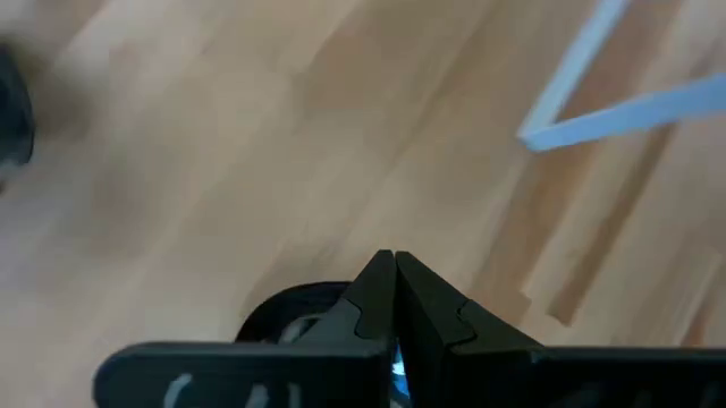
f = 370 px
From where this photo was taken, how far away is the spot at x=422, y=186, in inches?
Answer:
It's about 8 in away.
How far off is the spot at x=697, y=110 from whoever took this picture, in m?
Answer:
Maybe 0.14 m.
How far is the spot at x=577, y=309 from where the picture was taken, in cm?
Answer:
24 cm or so.
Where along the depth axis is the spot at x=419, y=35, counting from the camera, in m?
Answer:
Somewhere near 0.21 m.
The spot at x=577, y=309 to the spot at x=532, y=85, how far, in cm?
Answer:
It comes to 15 cm.
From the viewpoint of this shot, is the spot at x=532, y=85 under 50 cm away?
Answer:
Yes.
